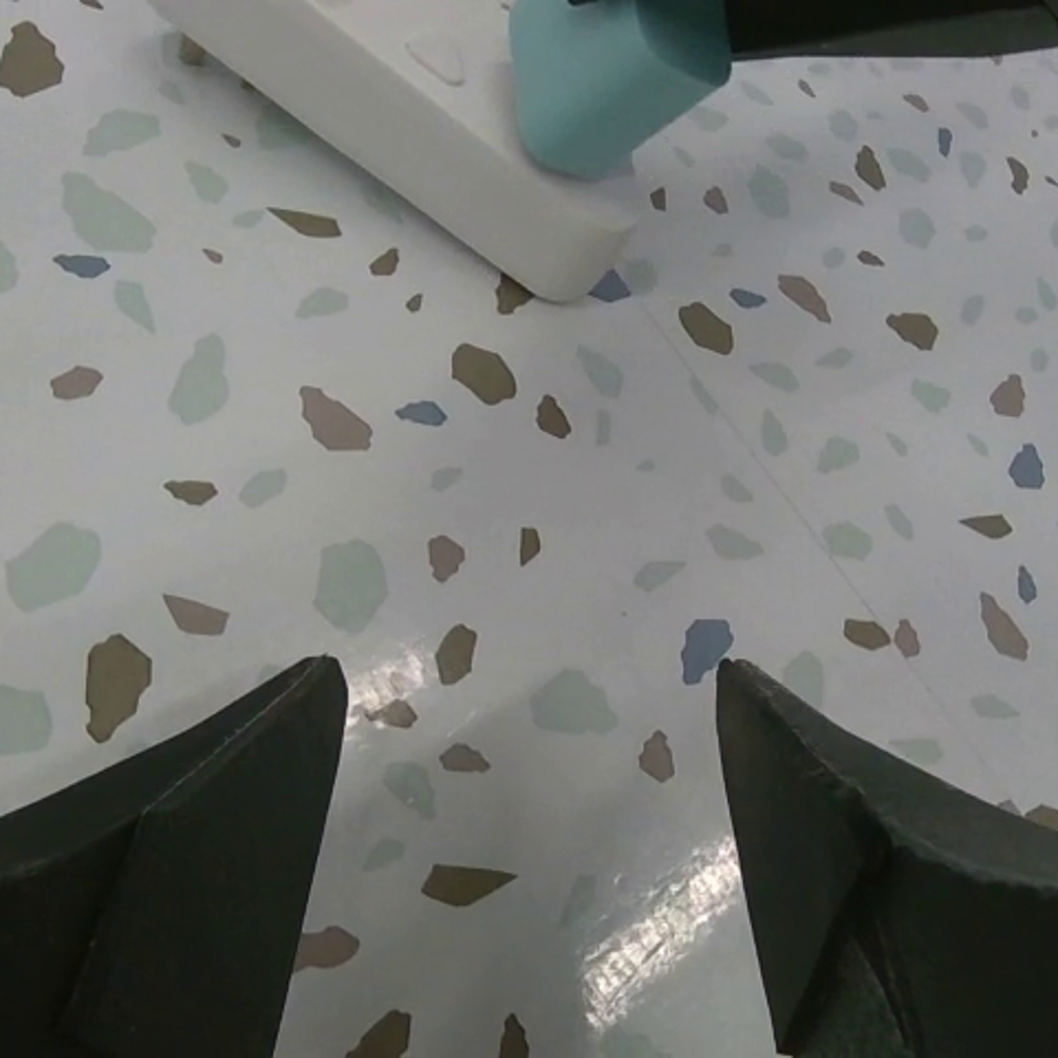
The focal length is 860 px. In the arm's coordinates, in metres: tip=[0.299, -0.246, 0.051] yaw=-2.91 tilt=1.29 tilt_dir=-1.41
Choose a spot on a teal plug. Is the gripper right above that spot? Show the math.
Teal plug: at (609, 71)
Where the gripper would land: (483, 731)
Gap right in the image: about 0.006 m
Gap up in the image: about 0.118 m
Image right, in the arm's axes = (cos(yaw), sin(yaw)) = (cos(-2.91), sin(-2.91)) = (-0.973, -0.230)
Image up, in the arm's axes = (-sin(yaw), cos(yaw)) = (0.230, -0.973)
Move = gap right * image right + gap up * image up = 0.006 * (-0.973, -0.230) + 0.118 * (0.230, -0.973) = (0.021, -0.116) m
Goal = tip + move = (0.299, -0.246) + (0.021, -0.116) = (0.320, -0.362) m
Distance to move = sqrt(0.021^2 + (-0.116)^2) = 0.118 m
Lined up (within 0.02 m)? 0.118 >= 0.02, so no
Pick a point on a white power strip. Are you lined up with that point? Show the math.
White power strip: at (402, 82)
Where the gripper would land: (483, 731)
Gap right in the image: about -0.034 m
Gap up in the image: about 0.134 m
Image right, in the arm's axes = (cos(yaw), sin(yaw)) = (cos(-2.91), sin(-2.91)) = (-0.973, -0.230)
Image up, in the arm's axes = (-sin(yaw), cos(yaw)) = (0.230, -0.973)
Move = gap right * image right + gap up * image up = -0.034 * (-0.973, -0.230) + 0.134 * (0.230, -0.973) = (0.064, -0.123) m
Goal = tip + move = (0.299, -0.246) + (0.064, -0.123) = (0.363, -0.369) m
Distance to move = sqrt(0.064^2 + (-0.123)^2) = 0.139 m
Lined up (within 0.02 m)? 0.139 >= 0.02, so no
